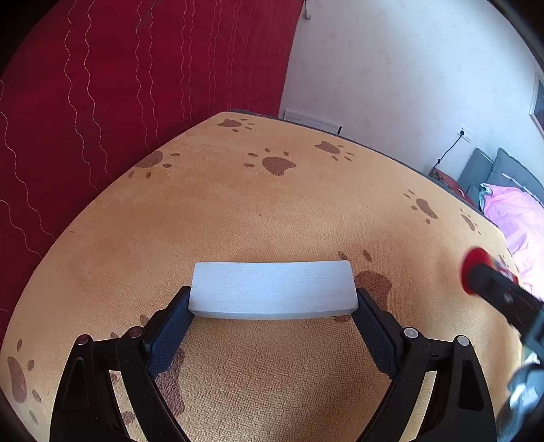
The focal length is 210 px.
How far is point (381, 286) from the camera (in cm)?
14.7
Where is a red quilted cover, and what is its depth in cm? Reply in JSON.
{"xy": [199, 66], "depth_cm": 27.0}
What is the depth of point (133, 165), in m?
0.215
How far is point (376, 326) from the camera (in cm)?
7.7
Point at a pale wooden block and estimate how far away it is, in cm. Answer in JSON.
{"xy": [227, 290], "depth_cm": 10.5}
